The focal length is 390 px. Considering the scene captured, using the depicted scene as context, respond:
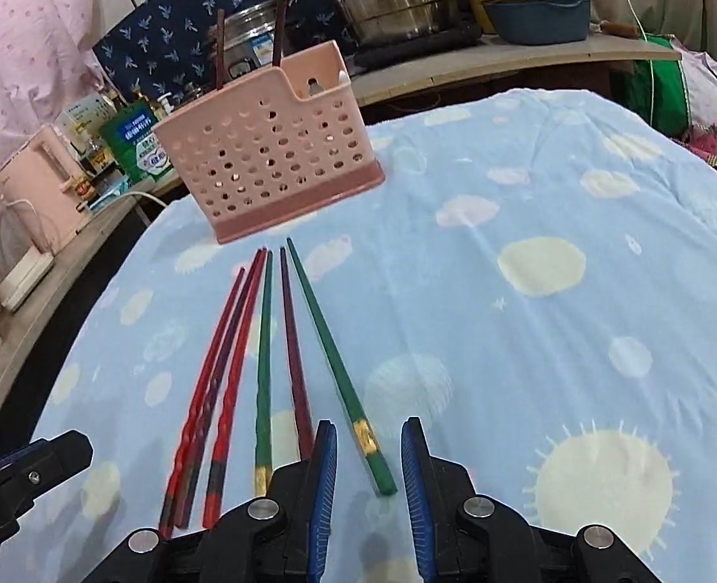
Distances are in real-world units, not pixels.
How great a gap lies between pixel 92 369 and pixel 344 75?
0.367m

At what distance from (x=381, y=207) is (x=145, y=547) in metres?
0.310

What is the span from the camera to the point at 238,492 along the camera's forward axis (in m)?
0.182

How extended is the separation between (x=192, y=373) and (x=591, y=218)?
30.3 centimetres

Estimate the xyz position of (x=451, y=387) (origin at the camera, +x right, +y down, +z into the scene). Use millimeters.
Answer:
(46, 46, 185)

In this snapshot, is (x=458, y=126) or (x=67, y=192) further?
(x=67, y=192)

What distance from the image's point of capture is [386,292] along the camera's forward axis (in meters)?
0.250

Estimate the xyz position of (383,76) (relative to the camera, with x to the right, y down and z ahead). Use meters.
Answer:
(0.045, -0.420, 0.687)

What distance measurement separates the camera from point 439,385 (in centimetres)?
18.8

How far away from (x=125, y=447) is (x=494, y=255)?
0.945 ft

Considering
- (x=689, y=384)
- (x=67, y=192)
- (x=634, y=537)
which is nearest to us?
(x=634, y=537)

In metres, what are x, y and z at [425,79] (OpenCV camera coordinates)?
(0.105, -0.349, 0.575)

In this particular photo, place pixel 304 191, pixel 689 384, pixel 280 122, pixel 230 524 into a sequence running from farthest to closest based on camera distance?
pixel 304 191 > pixel 280 122 > pixel 689 384 > pixel 230 524

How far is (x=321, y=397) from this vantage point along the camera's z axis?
20.9cm

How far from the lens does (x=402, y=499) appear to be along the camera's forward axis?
0.501 ft

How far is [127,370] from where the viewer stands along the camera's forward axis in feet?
0.983

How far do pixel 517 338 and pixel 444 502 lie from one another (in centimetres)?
13.2

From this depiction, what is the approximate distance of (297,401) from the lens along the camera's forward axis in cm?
20.9

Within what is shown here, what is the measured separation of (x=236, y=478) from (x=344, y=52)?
1.241 metres

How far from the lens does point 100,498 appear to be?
0.207 m

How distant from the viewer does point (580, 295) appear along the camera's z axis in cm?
19.4

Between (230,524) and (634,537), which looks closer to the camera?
(230,524)

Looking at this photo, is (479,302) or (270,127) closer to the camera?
(479,302)
